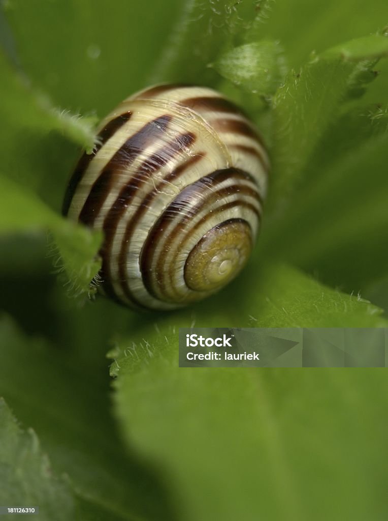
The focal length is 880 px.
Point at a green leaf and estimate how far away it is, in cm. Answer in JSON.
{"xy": [254, 66], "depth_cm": 8.1}
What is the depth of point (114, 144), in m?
0.08
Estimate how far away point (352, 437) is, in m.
0.07
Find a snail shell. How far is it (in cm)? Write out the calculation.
Pixel: (170, 196)
Opposite edges: (149, 307), (194, 86)
Apparent size = √((194 - 149)² + (307 - 86)²) = 226 px
Physical size ≈ 2.0 cm
Depth = focal length × physical size / apparent size = 880 × 2.0 / 226 = 7.8 cm
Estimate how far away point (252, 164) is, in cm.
8.4
